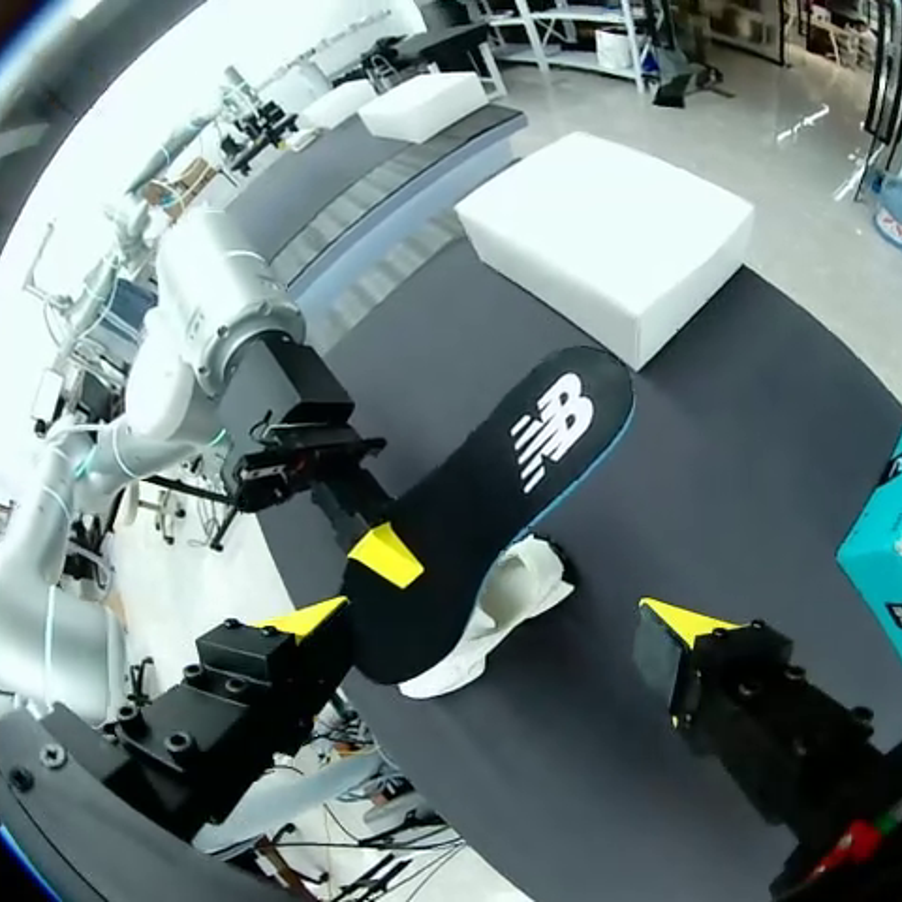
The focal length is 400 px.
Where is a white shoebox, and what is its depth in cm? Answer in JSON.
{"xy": [615, 235], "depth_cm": 44.2}
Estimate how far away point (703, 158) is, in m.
1.535
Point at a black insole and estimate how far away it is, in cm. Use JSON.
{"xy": [570, 408], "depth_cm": 19.3}
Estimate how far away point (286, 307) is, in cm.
23.9
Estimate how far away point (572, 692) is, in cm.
44.2
